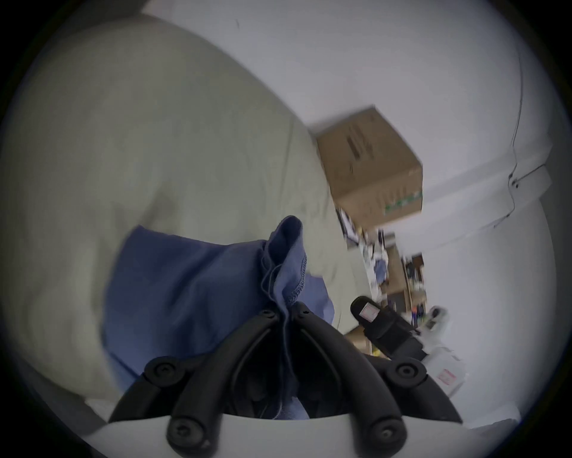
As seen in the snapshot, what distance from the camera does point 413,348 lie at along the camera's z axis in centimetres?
12.4

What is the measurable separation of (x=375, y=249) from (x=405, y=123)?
3.311 feet

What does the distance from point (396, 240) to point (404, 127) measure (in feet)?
6.865

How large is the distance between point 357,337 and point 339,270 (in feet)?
2.731

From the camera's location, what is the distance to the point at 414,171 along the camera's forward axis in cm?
60.8

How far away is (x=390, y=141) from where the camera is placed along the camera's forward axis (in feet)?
2.296

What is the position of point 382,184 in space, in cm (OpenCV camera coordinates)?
(45.7, -21.5, 70.3)

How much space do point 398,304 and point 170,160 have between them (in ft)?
8.715

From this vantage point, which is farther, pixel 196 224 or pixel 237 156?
pixel 237 156

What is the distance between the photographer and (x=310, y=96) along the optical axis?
81.3cm

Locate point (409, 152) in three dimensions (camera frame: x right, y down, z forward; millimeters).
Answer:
(590, -371, 616)

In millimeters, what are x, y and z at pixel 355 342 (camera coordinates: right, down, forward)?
(506, 823, 989)

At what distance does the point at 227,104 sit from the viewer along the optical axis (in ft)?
1.223

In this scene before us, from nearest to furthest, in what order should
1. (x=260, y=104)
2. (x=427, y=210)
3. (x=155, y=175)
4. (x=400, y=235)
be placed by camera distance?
1. (x=155, y=175)
2. (x=260, y=104)
3. (x=427, y=210)
4. (x=400, y=235)

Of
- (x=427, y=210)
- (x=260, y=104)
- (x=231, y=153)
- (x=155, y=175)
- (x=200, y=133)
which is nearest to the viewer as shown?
(x=155, y=175)

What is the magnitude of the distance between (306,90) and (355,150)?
469 mm

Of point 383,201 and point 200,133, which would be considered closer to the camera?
point 200,133

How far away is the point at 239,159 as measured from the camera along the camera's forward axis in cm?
34.2

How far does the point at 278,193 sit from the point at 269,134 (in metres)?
0.248

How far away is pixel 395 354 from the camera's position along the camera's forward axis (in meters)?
0.132

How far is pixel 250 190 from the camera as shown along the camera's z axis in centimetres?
34.0

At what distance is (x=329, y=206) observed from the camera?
2.421 feet

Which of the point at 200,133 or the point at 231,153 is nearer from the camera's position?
the point at 200,133
